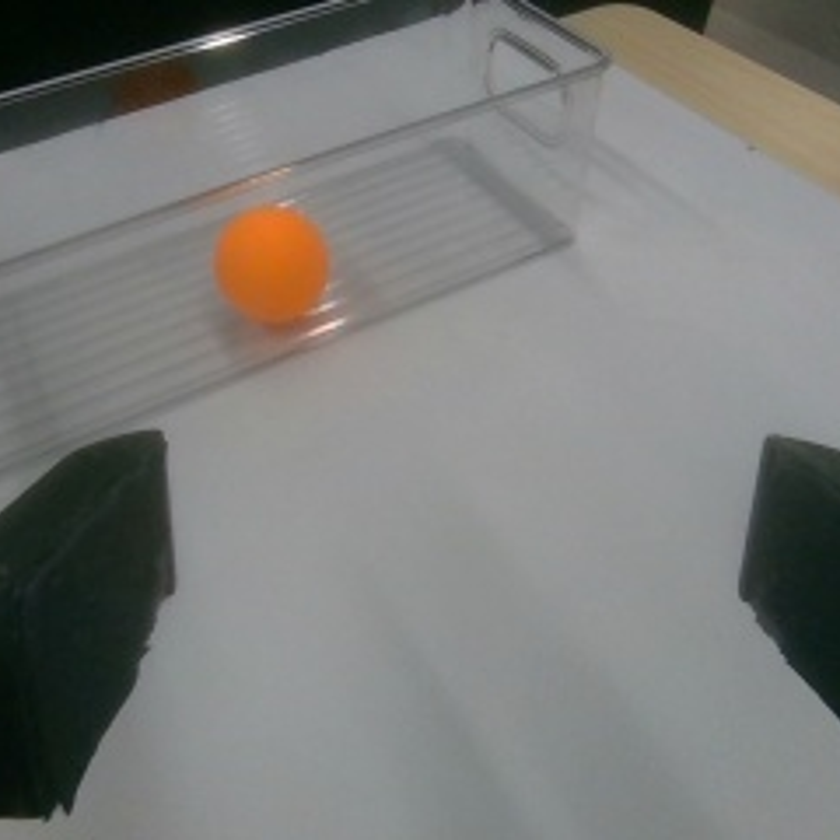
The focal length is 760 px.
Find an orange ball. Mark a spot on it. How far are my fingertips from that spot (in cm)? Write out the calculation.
Where the fingertips would meet: at (446, 478), depth ≈ 11.2 cm
Orange ball: at (271, 264), depth ≈ 24.2 cm
Ahead = object depth - fingertip depth = 24.2 - 11.2 = 13.0 cm
Right of the fingertips ≈ -4.5 cm
Down from the fingertips ≈ -5.9 cm
Total distance = √(ahead² + right² + down²) = √(13.0² + (-4.5)² + (-5.9)²) = 15.0 cm
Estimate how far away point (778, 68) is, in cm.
171.6
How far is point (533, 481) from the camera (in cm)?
23.4
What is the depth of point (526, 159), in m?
0.262
